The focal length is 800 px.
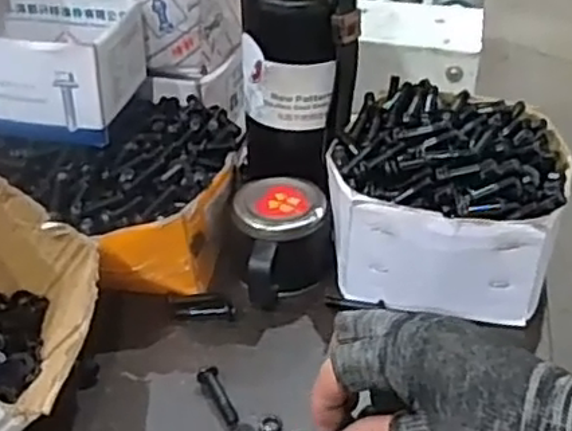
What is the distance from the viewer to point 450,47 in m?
0.69

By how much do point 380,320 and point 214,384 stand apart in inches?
4.29

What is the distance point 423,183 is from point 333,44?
4.17 inches

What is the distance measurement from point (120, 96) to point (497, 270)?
0.27 m

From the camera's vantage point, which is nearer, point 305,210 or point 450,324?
point 450,324

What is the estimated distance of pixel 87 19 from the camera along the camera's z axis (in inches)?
22.05

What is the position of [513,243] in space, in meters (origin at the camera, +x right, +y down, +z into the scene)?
(0.131, 0.016, 0.461)

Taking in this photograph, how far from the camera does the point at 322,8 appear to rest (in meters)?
0.50

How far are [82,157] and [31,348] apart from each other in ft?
0.44

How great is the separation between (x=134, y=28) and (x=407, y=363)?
303 millimetres

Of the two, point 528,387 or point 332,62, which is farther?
point 332,62

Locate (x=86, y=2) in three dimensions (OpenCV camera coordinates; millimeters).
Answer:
(-139, -149, 556)

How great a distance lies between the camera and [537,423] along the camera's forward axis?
348 mm

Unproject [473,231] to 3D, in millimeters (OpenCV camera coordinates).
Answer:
(109, 9, 462)

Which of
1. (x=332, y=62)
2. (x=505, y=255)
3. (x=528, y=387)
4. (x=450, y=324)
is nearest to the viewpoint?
(x=528, y=387)

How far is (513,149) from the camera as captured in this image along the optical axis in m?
0.52

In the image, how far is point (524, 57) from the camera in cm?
228.7

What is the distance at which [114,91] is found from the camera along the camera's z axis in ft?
1.70

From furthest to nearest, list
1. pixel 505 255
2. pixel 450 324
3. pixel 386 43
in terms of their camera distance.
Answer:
pixel 386 43, pixel 505 255, pixel 450 324

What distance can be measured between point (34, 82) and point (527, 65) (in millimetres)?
2004

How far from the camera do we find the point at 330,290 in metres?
0.53

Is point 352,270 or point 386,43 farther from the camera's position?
point 386,43

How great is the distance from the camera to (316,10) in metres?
0.50
